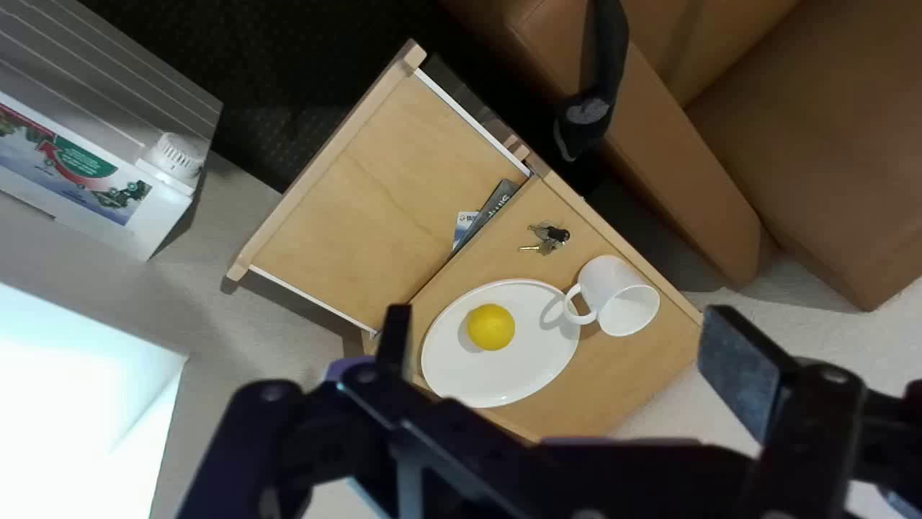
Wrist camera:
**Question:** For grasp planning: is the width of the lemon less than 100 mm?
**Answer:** Yes

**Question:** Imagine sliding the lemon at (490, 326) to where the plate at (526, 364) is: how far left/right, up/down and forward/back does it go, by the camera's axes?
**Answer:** 65 mm to the right, 76 mm down, 102 mm forward

